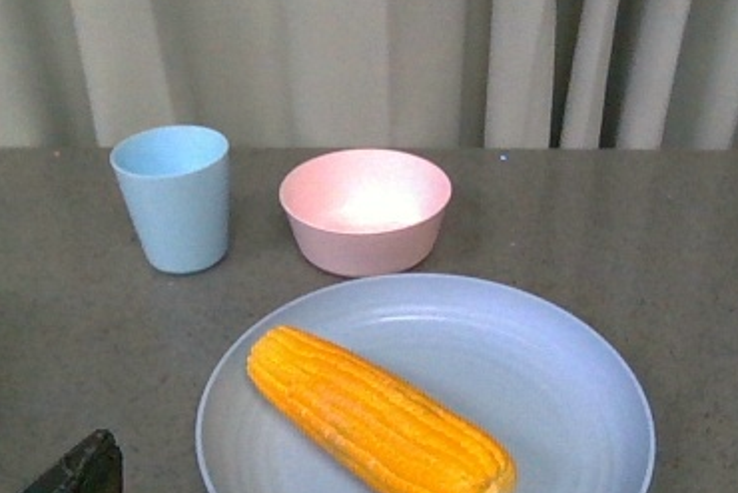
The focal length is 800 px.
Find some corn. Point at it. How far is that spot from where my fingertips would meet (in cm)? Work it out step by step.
Where the fingertips would meet: pixel (443, 449), depth ≈ 10.0 cm
Corn: pixel (435, 466), depth ≈ 35.0 cm
Ahead = object depth - fingertip depth = 35.0 - 10.0 = 25.0 cm
Right of the fingertips ≈ 1.6 cm
Down from the fingertips ≈ 6.3 cm
Distance = sqrt(ahead^2 + right^2 + down^2) = sqrt(25.0^2 + 1.6^2 + 6.3^2) = 25.8 cm
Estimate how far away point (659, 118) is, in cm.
69.7
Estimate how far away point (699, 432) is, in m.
0.427
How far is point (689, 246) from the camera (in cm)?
58.9
